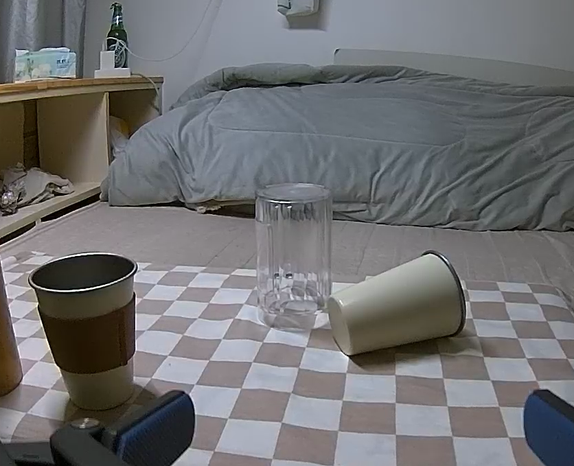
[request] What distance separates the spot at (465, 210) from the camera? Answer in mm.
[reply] 1118 mm
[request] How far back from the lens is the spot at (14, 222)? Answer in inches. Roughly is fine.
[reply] 38 in
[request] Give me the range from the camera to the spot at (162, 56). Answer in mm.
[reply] 1599 mm
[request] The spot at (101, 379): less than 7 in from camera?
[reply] no
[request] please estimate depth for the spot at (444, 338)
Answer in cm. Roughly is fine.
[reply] 45 cm
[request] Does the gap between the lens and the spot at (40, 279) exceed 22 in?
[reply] no
